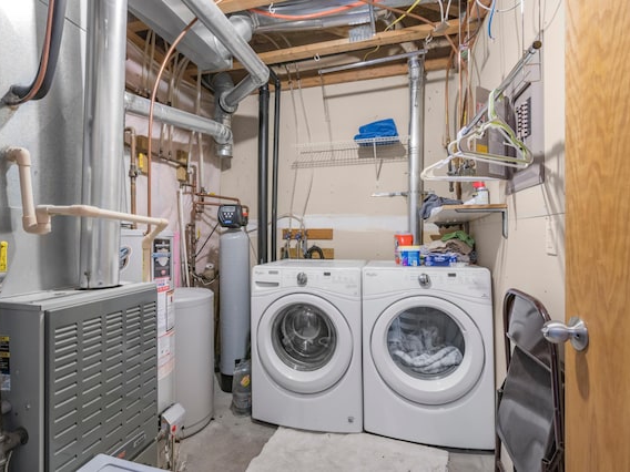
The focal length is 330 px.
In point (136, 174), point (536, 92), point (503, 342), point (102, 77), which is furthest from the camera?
point (136, 174)

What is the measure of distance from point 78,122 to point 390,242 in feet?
7.17

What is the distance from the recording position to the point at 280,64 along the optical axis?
9.28ft

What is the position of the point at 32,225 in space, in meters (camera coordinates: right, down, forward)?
(-0.69, -0.03, 0.77)

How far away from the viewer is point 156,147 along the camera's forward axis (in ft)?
7.76

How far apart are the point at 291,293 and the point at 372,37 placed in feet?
5.85

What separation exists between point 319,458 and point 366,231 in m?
1.64

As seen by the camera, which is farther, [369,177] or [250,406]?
[369,177]

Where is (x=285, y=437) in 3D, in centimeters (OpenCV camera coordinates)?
(-17, 116, 187)

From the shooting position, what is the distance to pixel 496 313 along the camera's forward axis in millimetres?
1800

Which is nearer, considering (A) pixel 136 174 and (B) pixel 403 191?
(A) pixel 136 174

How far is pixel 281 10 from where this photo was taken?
2105 mm

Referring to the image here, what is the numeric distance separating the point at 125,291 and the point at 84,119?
22.6 inches

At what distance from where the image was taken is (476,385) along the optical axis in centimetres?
174

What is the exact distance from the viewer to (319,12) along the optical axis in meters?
2.08

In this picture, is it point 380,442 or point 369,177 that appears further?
point 369,177

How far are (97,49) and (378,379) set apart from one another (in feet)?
6.38

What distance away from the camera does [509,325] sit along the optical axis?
4.25 feet

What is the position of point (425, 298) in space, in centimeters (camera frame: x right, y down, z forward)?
(59, 34, 177)

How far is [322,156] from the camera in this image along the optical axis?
2869 mm

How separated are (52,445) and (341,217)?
2.31 m

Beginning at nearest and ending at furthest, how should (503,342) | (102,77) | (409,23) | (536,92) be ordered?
(102,77) < (536,92) < (503,342) < (409,23)

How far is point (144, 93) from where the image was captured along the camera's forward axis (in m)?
2.27
